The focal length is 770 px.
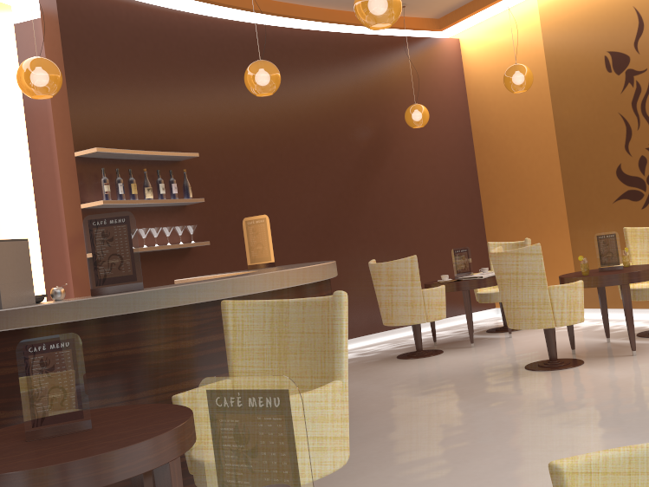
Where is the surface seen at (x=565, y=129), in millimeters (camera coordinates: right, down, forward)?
(2820, -1334, 8824)

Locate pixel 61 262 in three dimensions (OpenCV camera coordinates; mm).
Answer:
(-2560, 187, 7659)

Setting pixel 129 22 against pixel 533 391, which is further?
pixel 129 22

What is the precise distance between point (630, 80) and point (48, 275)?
6.29 meters

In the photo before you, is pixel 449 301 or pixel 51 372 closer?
pixel 51 372

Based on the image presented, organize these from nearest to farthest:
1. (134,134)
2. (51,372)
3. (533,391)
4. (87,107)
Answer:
(51,372), (533,391), (87,107), (134,134)

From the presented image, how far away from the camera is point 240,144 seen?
8313mm

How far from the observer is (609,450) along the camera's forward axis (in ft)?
5.39

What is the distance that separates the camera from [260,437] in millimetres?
1130

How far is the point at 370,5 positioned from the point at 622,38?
4.53 meters

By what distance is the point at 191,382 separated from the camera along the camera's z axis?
155 inches

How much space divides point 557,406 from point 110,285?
2828 millimetres

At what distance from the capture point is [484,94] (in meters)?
9.99

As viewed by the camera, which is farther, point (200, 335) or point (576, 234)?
point (576, 234)

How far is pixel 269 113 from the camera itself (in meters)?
8.63

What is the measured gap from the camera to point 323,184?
355 inches

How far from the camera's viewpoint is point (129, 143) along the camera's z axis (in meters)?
7.20

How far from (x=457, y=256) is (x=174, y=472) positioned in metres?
6.10

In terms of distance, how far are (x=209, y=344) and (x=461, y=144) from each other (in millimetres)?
6927

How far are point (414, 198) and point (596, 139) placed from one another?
239cm

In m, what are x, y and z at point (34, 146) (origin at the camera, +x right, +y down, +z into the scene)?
(-2.85, -0.96, 7.72)

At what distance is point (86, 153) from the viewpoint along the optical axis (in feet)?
21.6

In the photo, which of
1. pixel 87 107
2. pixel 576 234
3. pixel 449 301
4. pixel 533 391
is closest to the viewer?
pixel 533 391
